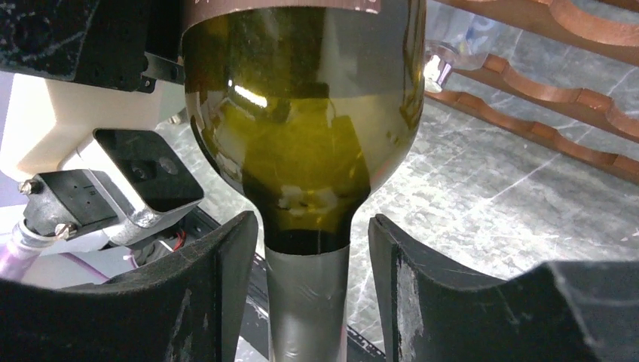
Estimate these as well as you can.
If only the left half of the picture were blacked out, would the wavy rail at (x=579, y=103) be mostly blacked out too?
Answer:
No
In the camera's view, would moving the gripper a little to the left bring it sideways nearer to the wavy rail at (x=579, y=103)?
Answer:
No
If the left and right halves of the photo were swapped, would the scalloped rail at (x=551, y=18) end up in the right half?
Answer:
No
